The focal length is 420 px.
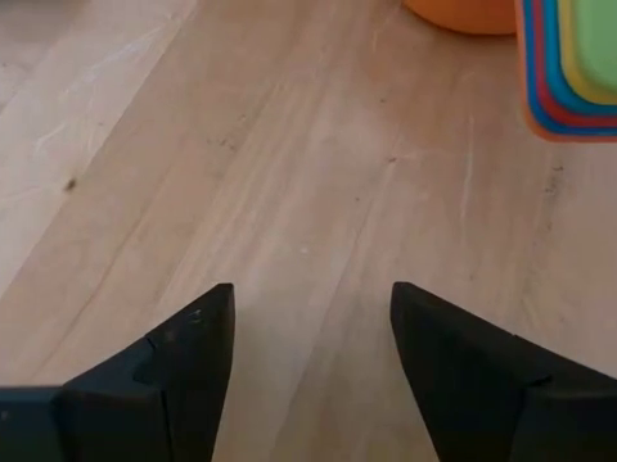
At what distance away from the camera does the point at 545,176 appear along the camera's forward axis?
135mm

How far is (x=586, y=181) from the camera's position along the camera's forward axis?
0.441 feet

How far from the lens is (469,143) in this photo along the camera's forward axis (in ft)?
0.462

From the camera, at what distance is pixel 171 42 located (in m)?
0.161

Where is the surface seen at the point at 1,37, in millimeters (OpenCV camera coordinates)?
(-130, -82, 165)

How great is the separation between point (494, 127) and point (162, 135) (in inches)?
4.44

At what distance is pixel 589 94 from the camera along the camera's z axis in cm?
8.3

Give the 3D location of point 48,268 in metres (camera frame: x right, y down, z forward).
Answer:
(-0.083, 0.012, 0.125)

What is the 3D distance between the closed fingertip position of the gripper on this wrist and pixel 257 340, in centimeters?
1.9

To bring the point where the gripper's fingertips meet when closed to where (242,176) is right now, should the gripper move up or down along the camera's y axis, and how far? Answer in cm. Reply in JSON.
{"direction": "up", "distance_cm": 3.8}

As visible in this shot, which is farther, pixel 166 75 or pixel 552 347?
pixel 166 75

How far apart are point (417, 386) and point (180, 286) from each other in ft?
0.233

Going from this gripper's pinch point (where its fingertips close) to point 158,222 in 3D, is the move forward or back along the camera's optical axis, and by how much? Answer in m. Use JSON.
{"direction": "forward", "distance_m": 0.021}

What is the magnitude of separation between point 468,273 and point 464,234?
1.2 centimetres

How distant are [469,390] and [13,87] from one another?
0.185 meters

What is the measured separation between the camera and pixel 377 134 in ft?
0.468

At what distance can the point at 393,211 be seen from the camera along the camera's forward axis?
0.432 ft

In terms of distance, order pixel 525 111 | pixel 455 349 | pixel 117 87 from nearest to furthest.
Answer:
pixel 455 349
pixel 525 111
pixel 117 87

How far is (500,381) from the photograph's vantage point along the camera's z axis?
0.210ft

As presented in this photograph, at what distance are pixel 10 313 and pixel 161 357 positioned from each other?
87mm

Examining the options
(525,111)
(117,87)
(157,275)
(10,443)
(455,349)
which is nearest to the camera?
(10,443)

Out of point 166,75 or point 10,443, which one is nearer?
point 10,443

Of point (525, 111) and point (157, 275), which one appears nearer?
point (525, 111)

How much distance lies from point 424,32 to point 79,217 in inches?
5.56

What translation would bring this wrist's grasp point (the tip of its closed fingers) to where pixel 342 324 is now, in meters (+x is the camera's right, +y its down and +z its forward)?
(0.009, 0.006, 0.008)

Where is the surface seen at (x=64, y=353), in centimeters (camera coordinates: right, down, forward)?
(-7.1, 3.6, 11.5)

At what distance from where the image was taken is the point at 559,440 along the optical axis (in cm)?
5.3
